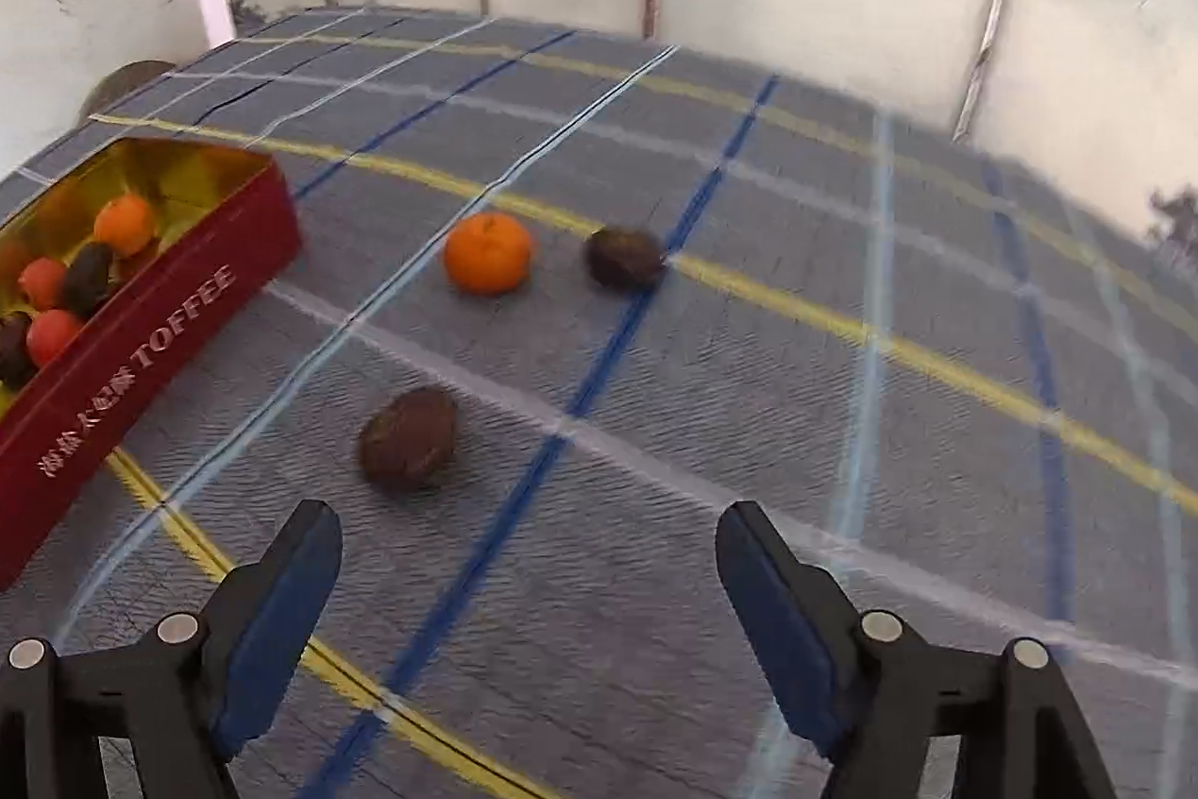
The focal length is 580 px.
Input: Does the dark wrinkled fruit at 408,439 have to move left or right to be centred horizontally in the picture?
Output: right
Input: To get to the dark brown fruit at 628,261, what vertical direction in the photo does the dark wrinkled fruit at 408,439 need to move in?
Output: up
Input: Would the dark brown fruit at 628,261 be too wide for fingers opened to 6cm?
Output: no
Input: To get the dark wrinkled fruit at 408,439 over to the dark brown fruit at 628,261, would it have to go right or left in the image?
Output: right
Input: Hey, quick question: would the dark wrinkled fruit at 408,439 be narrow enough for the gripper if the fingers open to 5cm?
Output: yes
